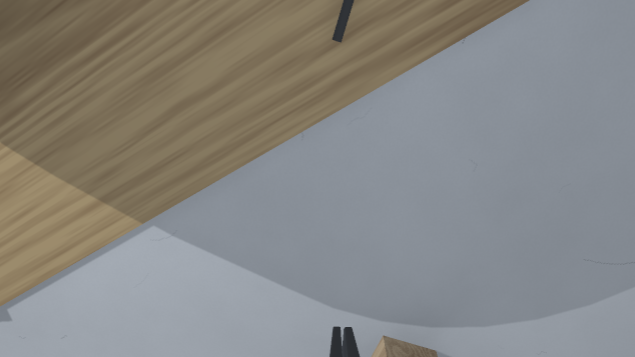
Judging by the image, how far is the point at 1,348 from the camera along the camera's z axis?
196 millimetres

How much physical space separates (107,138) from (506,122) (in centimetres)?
14.4

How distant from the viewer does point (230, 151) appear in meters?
0.15

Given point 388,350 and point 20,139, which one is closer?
point 20,139

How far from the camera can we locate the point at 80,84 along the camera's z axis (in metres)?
0.14

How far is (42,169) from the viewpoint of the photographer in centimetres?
15.5

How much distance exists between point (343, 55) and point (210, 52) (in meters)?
0.04

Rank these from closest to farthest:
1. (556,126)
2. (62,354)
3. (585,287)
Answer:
(556,126)
(585,287)
(62,354)

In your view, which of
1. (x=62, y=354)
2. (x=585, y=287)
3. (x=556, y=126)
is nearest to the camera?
(x=556, y=126)

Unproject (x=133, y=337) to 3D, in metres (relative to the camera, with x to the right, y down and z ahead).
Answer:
(-0.086, 0.074, 0.191)

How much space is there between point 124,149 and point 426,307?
141 mm

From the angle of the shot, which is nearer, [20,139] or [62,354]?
[20,139]

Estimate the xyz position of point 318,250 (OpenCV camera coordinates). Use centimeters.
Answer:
(0.0, 3.0, 17.0)

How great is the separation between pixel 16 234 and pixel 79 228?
27mm

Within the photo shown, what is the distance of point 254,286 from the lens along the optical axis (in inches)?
7.01

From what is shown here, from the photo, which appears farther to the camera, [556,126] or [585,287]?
[585,287]

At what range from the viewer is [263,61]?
138mm

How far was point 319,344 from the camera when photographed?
7.52 inches

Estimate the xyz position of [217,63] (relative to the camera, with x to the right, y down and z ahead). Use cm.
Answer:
(-3.4, -3.9, 13.8)

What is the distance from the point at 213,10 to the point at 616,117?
5.65 inches

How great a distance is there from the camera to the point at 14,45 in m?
0.14

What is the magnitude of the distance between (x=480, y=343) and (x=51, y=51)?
21.0 centimetres

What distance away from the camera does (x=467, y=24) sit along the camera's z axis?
132 mm
